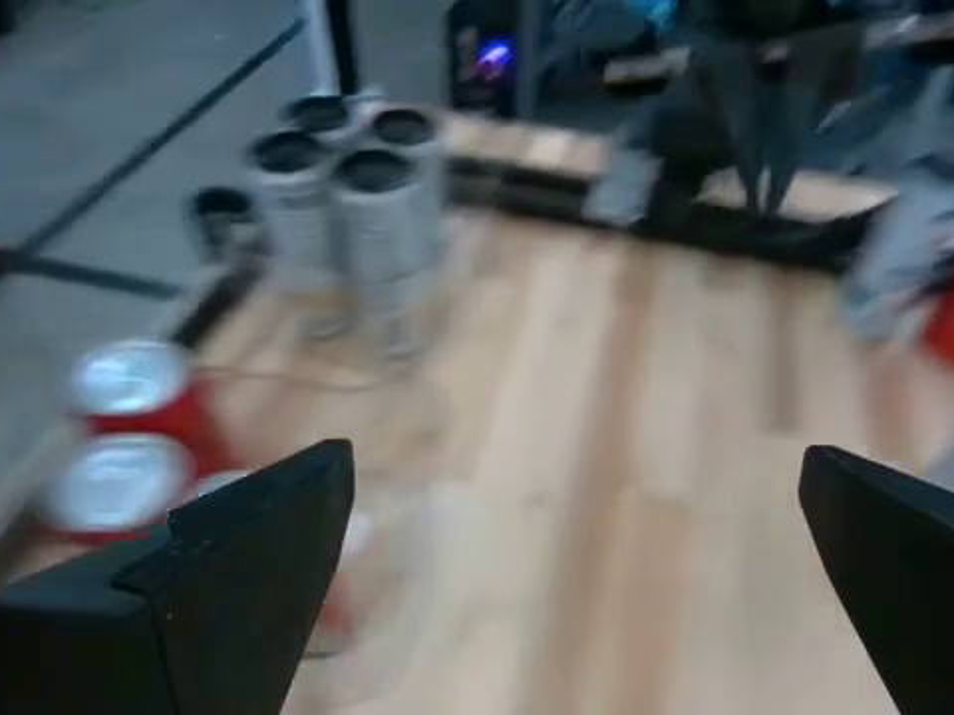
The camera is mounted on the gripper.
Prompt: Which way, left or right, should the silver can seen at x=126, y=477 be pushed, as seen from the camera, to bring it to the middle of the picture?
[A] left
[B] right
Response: [B] right

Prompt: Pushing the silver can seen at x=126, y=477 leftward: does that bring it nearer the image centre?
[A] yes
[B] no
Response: [B] no

